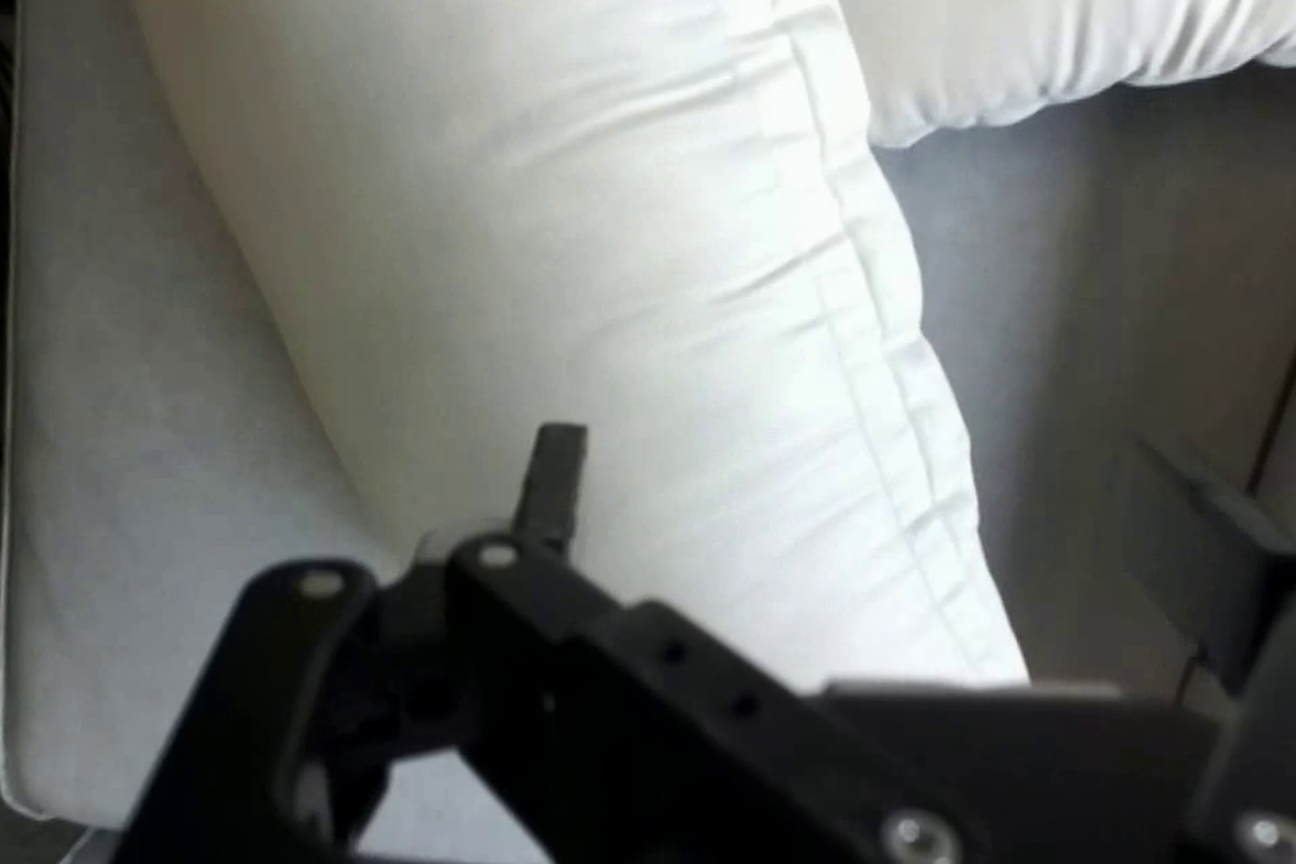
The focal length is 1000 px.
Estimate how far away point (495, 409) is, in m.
0.261
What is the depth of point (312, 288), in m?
0.282
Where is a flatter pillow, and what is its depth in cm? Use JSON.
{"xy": [517, 91], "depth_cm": 23.1}
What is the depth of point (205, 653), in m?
0.486
